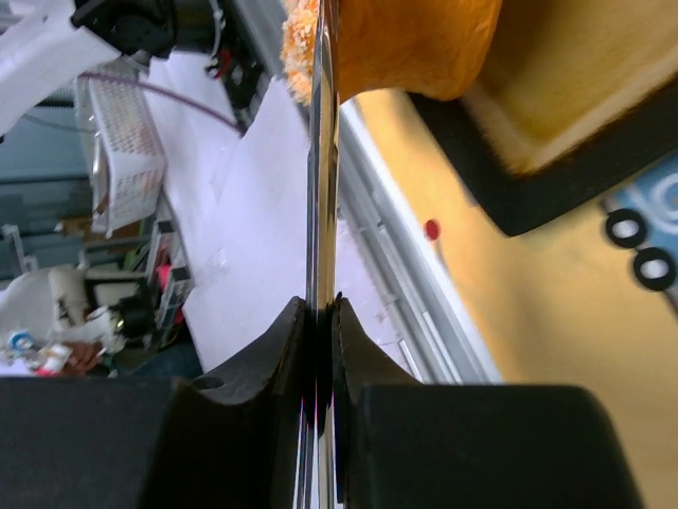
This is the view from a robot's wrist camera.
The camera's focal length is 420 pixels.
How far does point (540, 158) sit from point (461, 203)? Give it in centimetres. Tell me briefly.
Straight-line distance, point (461, 203) to point (540, 158): 6.3cm.
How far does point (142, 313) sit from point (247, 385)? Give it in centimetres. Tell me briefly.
Straight-line distance, point (247, 385) to point (142, 313): 105.7cm.
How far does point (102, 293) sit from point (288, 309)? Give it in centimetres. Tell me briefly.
Straight-line distance, point (288, 309) to point (102, 293): 228.9cm.
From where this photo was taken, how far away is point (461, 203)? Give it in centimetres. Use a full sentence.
Relative to the camera, point (461, 203) sits at a depth of 25.9cm.
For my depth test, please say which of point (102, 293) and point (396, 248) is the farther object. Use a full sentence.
As for point (102, 293) and point (396, 248), the farther away is point (102, 293).
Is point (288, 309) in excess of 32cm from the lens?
no
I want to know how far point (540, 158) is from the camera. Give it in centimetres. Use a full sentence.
Measured from the camera, point (540, 158) is 20.1cm away.
